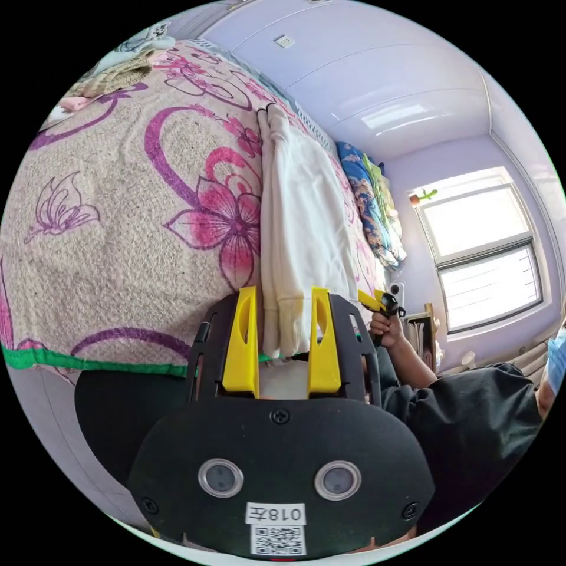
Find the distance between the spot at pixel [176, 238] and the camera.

Depth: 11.4 centimetres.

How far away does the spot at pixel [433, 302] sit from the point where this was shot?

The depth is 109.1 centimetres.

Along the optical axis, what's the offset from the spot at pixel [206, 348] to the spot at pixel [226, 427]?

Roughly -3.5 centimetres.

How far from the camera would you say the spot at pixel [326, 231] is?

About 32.8 centimetres.

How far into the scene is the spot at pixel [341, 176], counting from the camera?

That's 87.0 centimetres.

